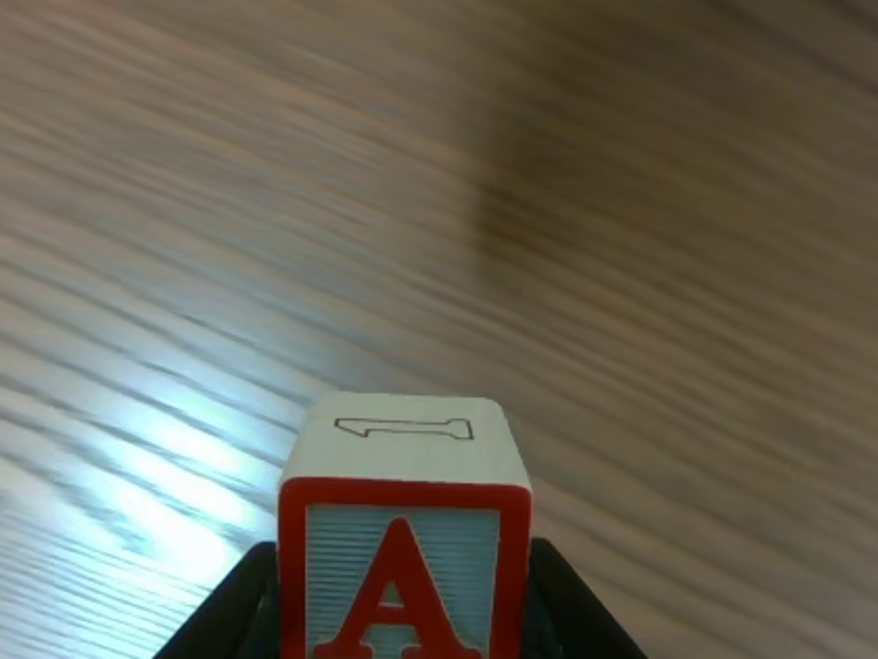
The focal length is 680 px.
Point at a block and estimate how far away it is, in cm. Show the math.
Location: (404, 492)
Opposite edges: (279, 540), (527, 550)
Size in the image = √((527 − 279)² + (550 − 540)²) = 248 px
Physical size ≈ 2.9 cm
Depth = focal length × physical size ÷ size in the image = 680 × 2.9 ÷ 248 = 8.0 cm
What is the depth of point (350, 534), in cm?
8.0
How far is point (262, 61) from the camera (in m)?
0.172
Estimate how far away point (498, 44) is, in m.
0.170
